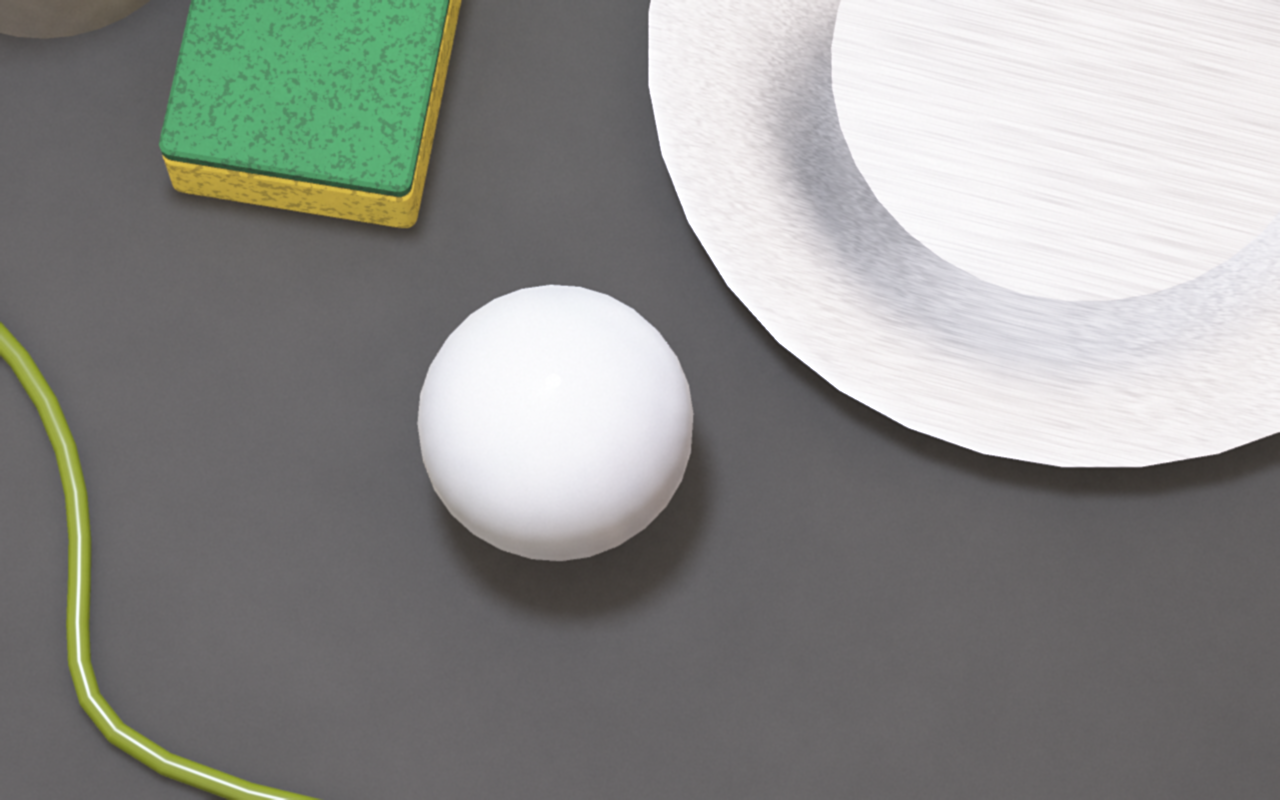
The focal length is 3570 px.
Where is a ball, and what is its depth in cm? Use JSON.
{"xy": [555, 423], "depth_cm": 83.1}
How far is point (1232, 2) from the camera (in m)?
0.93
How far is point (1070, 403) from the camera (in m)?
0.89
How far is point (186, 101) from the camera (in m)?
0.89
